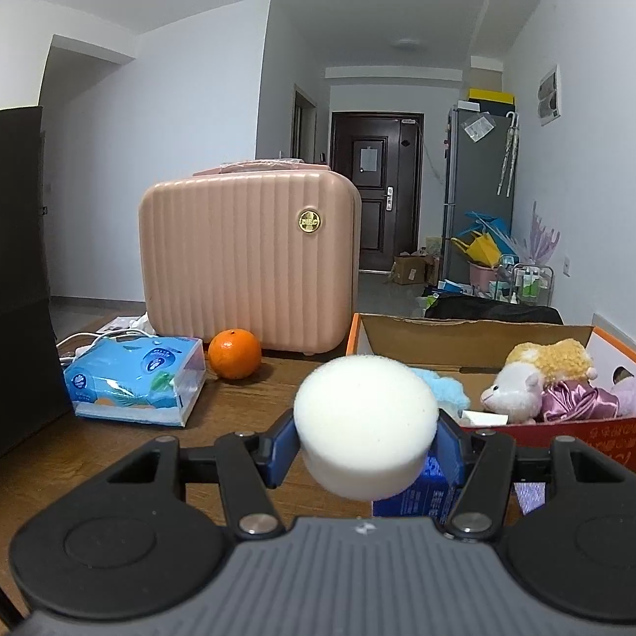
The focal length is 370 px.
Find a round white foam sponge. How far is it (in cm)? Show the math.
Pixel: (364, 414)
Opposite edges: (296, 427), (436, 427)
Size in pixels = 436 − 296 = 140 px
Real size ≈ 4.9 cm
Depth = focal length × real size / size in pixels = 370 × 4.9 / 140 = 13.0 cm
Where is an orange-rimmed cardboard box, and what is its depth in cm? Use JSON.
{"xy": [467, 352], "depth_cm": 44.5}
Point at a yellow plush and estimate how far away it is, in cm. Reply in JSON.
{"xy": [563, 361], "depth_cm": 34.6}
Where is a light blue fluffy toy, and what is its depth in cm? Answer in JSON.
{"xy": [451, 398], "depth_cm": 32.9}
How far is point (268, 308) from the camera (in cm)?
44.6
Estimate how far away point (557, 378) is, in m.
0.345
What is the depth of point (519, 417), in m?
0.317
